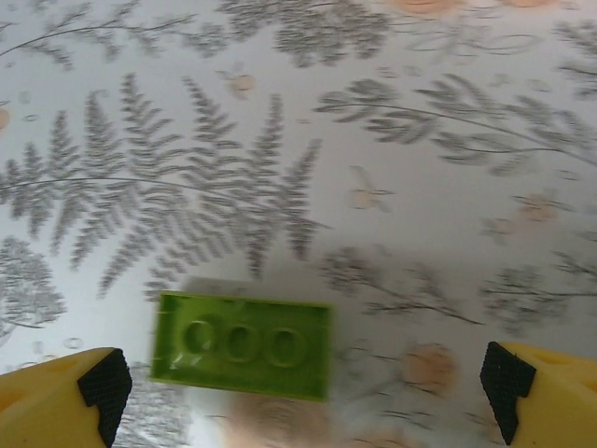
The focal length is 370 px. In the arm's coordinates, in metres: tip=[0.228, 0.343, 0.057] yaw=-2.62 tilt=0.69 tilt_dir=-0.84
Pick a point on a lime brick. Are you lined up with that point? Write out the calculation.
Lime brick: pixel (242, 346)
Spot straight below the gripper: (321, 349)
Gap right in the image ≈ -0.028 m
Gap up in the image ≈ 0.001 m
Image right, in the arm's axes = (cos(yaw), sin(yaw)) = (cos(-2.62), sin(-2.62)) = (-0.867, -0.498)
Image up, in the arm's axes = (-sin(yaw), cos(yaw)) = (0.498, -0.867)
Move = gap right × image right + gap up × image up = -0.028 × (-0.867, -0.498) + 0.001 × (0.498, -0.867) = (0.025, 0.013) m
Goal = tip + move = (0.228, 0.343) + (0.025, 0.013) = (0.253, 0.356) m
Distance to move = √(0.025² + 0.013²) = 0.028 m
Lined up (within 0.02 m)? 0.028 ≥ 0.02, so no
